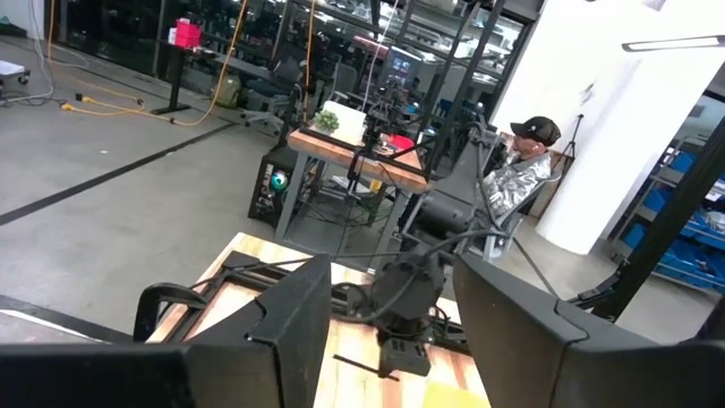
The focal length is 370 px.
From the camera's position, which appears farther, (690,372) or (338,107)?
(338,107)

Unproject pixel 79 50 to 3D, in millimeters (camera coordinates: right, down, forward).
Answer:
(-3912, -2159, 4983)

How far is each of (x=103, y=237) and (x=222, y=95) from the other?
344.6 cm

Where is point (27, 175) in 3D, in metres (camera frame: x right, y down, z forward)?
(-2.139, -0.207, 2.304)

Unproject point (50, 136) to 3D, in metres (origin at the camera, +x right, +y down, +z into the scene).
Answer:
(-2.456, -0.555, 2.835)

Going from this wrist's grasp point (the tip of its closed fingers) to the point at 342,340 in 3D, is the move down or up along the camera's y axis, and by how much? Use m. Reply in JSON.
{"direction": "down", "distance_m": 0.226}

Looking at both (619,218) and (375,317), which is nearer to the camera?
(375,317)

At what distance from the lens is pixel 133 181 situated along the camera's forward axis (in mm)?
2661

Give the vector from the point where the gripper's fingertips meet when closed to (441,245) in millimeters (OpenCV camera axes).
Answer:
(85, 28, 347)

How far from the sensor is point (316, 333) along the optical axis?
0.08 m

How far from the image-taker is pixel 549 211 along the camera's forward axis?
4607 millimetres

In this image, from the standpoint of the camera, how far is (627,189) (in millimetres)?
4026

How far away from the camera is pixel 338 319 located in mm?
722

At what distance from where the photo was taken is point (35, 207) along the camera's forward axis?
2053 mm

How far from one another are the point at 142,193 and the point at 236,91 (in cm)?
282.6

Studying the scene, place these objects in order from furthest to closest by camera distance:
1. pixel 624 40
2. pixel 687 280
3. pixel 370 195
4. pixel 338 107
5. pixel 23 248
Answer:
pixel 687 280 > pixel 624 40 > pixel 370 195 > pixel 338 107 > pixel 23 248

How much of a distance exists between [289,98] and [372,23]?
1.42 m

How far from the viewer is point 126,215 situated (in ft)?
7.45

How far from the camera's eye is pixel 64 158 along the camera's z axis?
2.63m

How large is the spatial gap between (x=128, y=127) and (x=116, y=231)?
189.0 centimetres

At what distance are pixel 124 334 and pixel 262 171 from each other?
1403 mm

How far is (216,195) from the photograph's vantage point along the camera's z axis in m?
2.93

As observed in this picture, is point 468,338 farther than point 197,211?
No

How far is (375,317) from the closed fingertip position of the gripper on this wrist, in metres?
0.40

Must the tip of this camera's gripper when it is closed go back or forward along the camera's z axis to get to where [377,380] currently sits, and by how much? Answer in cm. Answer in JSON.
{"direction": "forward", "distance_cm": 50.7}

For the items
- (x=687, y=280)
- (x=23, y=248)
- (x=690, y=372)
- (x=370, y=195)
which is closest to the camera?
(x=690, y=372)

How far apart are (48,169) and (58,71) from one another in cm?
272.6
